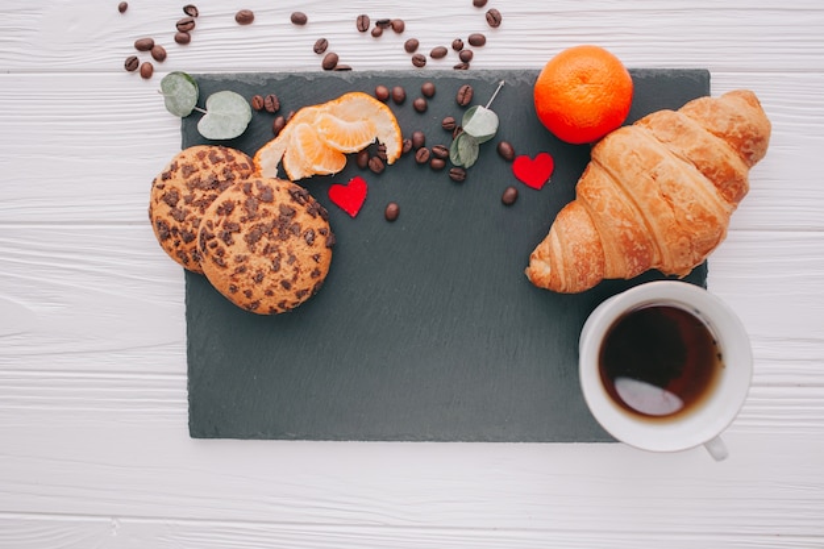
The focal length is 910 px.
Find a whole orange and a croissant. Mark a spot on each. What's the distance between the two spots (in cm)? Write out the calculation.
Whole orange: at (583, 94), depth: about 49.2 cm
Croissant: at (656, 195), depth: about 47.6 cm
Gap across the image: about 6.6 cm
Depth gap = 49.2 - 47.6 = 1.6 cm
Total distance = sqrt(gap across the image^2 + depth gap^2) = sqrt(6.6^2 + 1.6^2) = 6.8 cm
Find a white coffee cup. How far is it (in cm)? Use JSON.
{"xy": [714, 395], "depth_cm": 49.0}
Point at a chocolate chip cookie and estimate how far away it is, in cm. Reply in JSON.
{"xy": [266, 245], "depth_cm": 50.9}
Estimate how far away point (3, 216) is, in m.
0.581
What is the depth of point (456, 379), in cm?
55.4
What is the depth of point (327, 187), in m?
0.547
